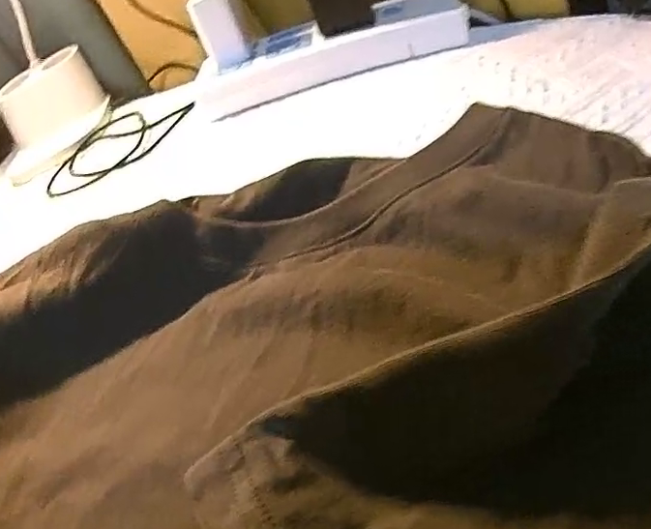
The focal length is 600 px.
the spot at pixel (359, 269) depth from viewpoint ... 8.6 inches
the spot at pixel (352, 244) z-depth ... 9.1 inches
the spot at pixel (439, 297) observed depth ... 7.4 inches
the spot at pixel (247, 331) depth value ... 8.9 inches
